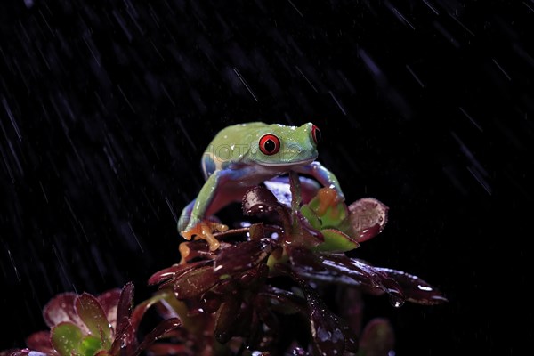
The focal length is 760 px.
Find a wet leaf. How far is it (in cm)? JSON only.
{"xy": [364, 275], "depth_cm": 19.6}
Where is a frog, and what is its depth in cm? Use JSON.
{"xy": [251, 170], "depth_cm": 23.9}
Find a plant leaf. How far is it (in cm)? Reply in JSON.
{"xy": [415, 287], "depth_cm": 21.2}
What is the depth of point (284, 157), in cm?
22.7
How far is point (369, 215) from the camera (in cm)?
21.8
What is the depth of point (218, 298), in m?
0.20
